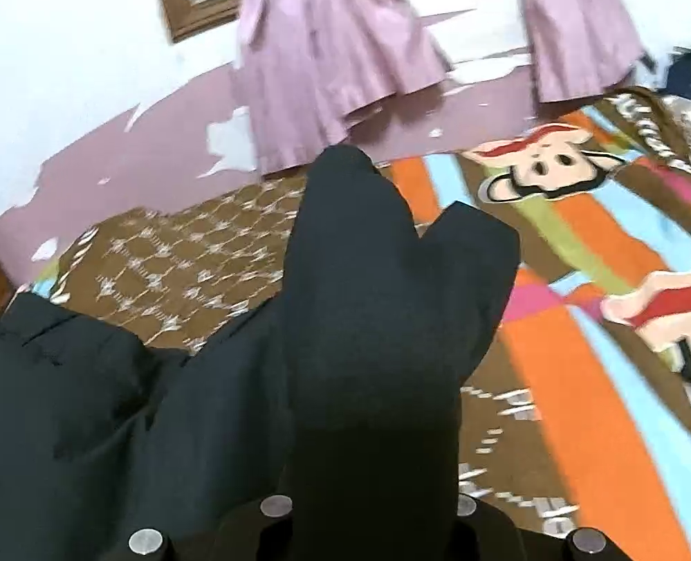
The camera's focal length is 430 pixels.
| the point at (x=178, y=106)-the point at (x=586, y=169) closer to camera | the point at (x=586, y=169) |
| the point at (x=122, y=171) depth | 1.009 metres |
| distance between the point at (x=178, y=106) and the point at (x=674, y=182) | 1.099 metres |
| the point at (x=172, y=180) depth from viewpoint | 1.042 metres |
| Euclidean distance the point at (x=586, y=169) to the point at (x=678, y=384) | 0.586 metres |
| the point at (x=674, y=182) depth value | 0.573 metres |
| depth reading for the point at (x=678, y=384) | 0.275 metres |
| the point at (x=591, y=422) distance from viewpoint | 0.255 metres |
